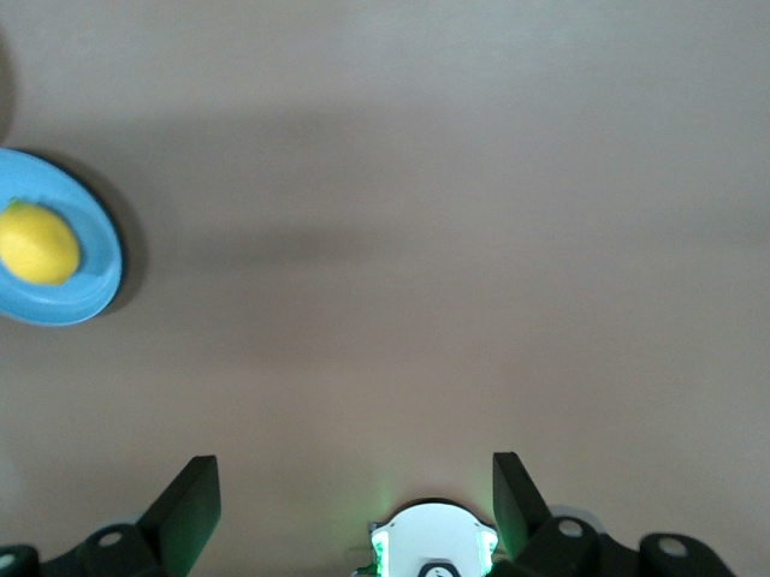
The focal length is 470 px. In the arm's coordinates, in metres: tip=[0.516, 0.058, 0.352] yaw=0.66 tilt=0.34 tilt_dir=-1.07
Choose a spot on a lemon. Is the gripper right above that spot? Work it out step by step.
Lemon: pixel (39, 243)
Spot straight below the gripper: (391, 202)
Error right in the image ≈ -0.338 m
Error up in the image ≈ -0.023 m
Image right, in the arm's axes = (cos(yaw), sin(yaw)) = (cos(0.66), sin(0.66)) = (0.790, 0.613)
Image up, in the arm's axes = (-sin(yaw), cos(yaw)) = (-0.613, 0.790)
Move = error right × image right + error up × image up = -0.338 × (0.790, 0.613) + (-0.023) × (-0.613, 0.790) = (-0.253, -0.225) m
Goal = tip + move = (0.516, 0.058) + (-0.253, -0.225) = (0.263, -0.167) m
Distance to move = √((-0.253)² + (-0.225)²) = 0.339 m
Lined up (within 0.02 m)? 0.339 ≥ 0.02, so no
